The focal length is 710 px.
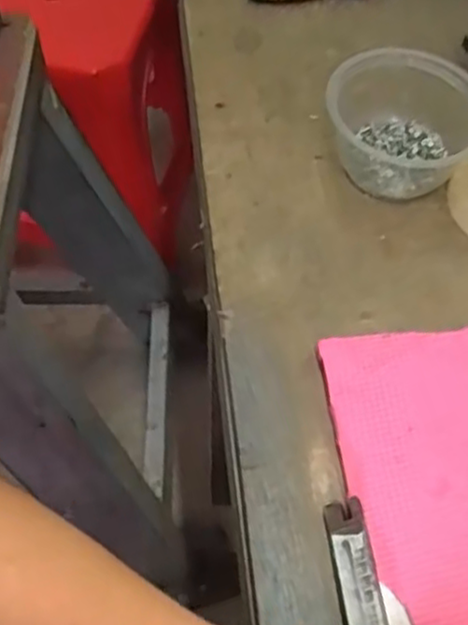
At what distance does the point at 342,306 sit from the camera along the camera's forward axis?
0.471 metres

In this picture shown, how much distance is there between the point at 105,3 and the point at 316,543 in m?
0.890

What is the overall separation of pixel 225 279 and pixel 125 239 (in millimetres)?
488

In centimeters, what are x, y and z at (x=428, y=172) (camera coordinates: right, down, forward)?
(14.1, -10.2, 50.7)

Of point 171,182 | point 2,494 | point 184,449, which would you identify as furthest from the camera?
point 171,182

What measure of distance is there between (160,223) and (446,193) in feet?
2.442

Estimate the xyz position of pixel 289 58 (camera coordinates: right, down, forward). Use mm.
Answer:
(46, -209, 584)

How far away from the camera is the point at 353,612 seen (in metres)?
0.360

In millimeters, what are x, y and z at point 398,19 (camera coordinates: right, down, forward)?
(148, -265, 631)

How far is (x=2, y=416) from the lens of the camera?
0.667 metres

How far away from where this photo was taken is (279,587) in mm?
384

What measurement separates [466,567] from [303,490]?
98 millimetres

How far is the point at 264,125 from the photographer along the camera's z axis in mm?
553

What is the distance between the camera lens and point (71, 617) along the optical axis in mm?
332

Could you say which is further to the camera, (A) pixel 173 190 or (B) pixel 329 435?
(A) pixel 173 190

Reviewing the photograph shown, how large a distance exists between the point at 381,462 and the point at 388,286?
130mm

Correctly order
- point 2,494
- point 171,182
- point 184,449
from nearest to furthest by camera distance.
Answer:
1. point 2,494
2. point 184,449
3. point 171,182

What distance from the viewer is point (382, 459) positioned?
0.408 meters

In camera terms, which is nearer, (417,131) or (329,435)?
(329,435)

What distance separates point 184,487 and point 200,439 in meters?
0.074

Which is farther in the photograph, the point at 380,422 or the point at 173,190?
the point at 173,190

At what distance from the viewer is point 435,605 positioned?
1.199 feet

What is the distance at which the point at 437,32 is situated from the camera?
645 millimetres
